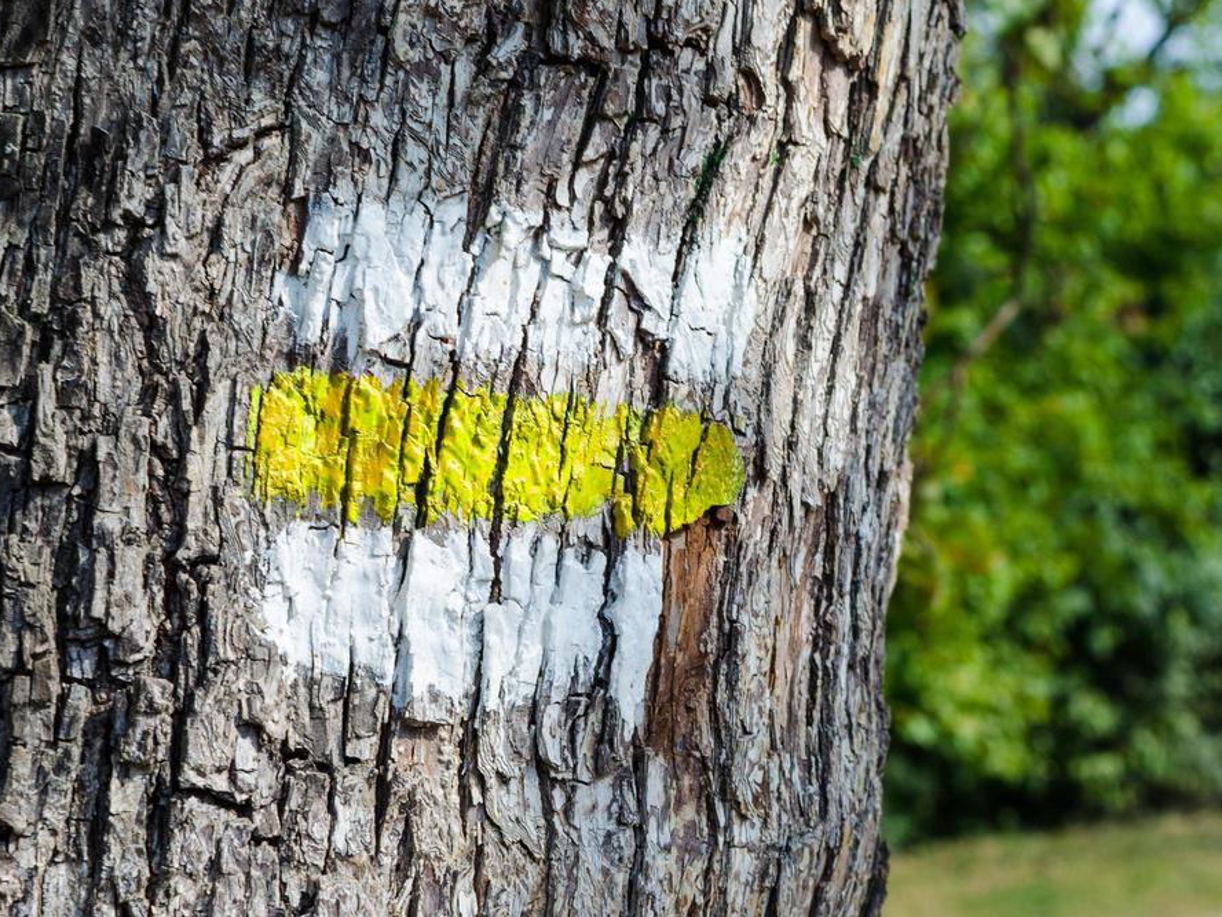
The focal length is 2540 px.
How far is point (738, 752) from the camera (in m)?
0.56
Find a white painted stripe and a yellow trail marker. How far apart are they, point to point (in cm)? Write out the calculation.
White painted stripe: at (508, 293), depth ≈ 52.1 cm
Yellow trail marker: at (480, 455), depth ≈ 52.0 cm
Gap across the image ≈ 3.3 cm
Depth gap = 52.1 - 52.0 = 0.1 cm
Distance = √(gap across the image² + depth gap²) = √(3.3² + 0.1²) = 3.3 cm
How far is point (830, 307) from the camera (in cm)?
57.1
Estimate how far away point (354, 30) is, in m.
0.51
